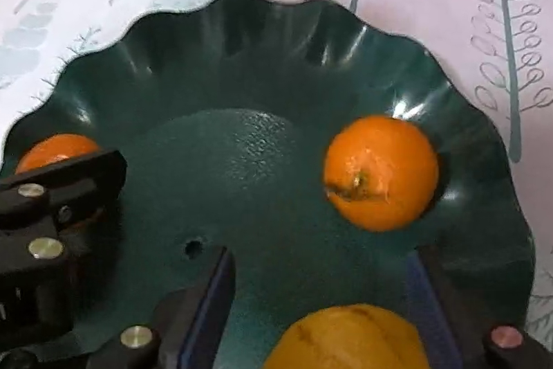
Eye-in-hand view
- To place the small orange at pixel (381, 169) at the dark green scalloped plate at pixel (223, 104), which direction across the image would it travel, left or right?
= left
- Fingers open to 0.1 meters. Is the small orange at pixel (381, 169) too wide for them? Answer yes or no.
= No
- Compared with the dark green scalloped plate at pixel (223, 104), is the small orange at pixel (381, 169) down or up in the picture?
= down
